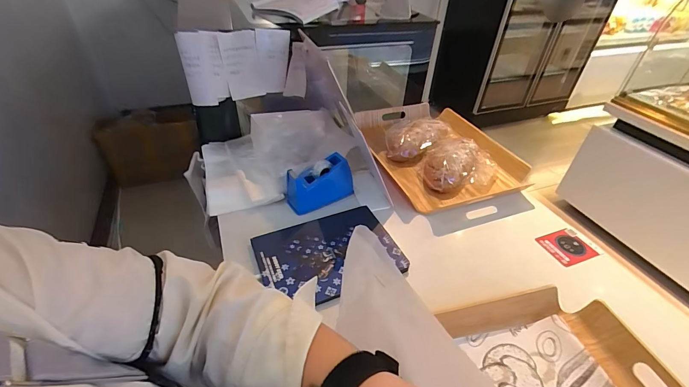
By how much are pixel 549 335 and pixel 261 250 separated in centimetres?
47.2

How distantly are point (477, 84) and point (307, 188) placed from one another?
239.3 cm

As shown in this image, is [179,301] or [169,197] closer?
[179,301]

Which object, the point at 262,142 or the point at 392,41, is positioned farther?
the point at 392,41

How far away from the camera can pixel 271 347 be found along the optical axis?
0.230 m

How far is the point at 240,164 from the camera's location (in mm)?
779

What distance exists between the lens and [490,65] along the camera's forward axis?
257.3cm

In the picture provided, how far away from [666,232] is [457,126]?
1.622 metres

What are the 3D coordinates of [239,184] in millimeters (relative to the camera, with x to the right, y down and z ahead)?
(-228, -20, 714)

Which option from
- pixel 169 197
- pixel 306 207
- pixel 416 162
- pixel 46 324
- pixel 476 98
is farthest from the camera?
pixel 476 98

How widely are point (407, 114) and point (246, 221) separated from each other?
59.8 cm

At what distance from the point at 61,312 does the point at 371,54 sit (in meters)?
0.853

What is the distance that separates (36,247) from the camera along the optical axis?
7.86 inches

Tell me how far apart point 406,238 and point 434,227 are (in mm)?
67

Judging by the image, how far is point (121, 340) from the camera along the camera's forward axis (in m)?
0.218

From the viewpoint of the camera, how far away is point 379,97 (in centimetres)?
112.6

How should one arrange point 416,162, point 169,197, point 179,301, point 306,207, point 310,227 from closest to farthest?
point 179,301, point 310,227, point 306,207, point 416,162, point 169,197

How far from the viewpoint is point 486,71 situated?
2.553 m

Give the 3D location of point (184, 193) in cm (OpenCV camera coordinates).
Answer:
(-99.1, 0.1, 202.8)

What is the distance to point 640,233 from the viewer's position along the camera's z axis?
1.843 metres

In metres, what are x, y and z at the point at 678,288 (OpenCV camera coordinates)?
(1.708, 0.488, 1.673)

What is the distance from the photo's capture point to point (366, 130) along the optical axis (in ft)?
3.117

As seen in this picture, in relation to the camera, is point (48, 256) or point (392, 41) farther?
point (392, 41)
